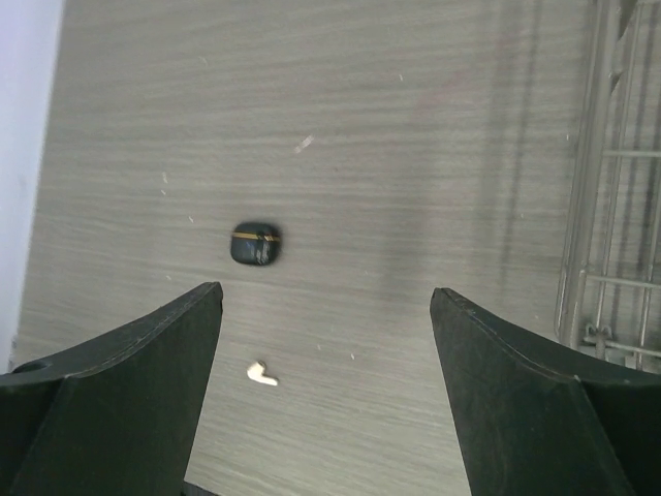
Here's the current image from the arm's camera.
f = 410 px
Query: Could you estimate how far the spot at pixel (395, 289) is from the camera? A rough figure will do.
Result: about 36 cm
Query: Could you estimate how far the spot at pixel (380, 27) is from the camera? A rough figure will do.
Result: about 39 cm
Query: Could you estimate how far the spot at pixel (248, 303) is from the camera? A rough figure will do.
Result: about 42 cm
